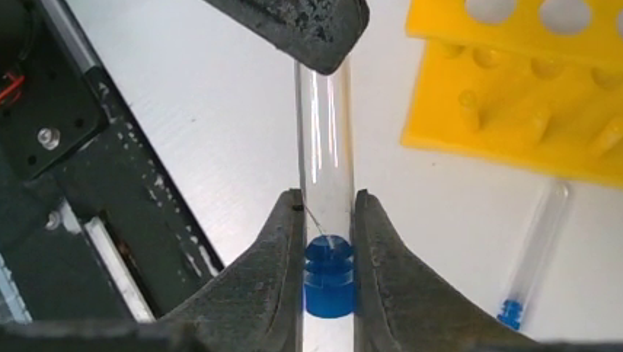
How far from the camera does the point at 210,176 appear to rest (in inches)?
15.30

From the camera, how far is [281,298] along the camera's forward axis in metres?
0.09

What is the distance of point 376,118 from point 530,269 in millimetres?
119

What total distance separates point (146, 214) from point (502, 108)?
0.22m

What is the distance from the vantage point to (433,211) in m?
0.35

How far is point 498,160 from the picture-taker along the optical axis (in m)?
0.33

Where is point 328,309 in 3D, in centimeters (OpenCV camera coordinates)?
(0.4, 2.8, 13.7)

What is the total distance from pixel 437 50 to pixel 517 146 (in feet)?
0.23

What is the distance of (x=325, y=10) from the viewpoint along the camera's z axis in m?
0.11

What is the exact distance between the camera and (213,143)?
390mm

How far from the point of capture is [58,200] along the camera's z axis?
0.41 m

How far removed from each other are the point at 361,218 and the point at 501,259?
9.20 inches

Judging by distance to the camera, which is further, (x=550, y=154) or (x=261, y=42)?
(x=261, y=42)

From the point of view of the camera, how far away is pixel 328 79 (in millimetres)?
139

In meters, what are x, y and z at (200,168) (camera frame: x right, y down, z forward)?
(-0.068, -0.005, 0.391)

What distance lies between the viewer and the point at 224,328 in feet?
0.25

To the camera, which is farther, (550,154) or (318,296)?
(550,154)

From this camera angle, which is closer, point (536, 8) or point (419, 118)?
point (536, 8)

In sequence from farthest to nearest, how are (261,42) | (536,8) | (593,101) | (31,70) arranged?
(31,70) > (261,42) > (593,101) > (536,8)

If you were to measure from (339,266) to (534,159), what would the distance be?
220 millimetres

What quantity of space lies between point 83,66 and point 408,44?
21.6 centimetres

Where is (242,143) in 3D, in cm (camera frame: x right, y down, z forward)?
(-4.2, -2.0, 38.5)

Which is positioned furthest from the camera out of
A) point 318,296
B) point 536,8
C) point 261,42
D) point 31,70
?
point 31,70
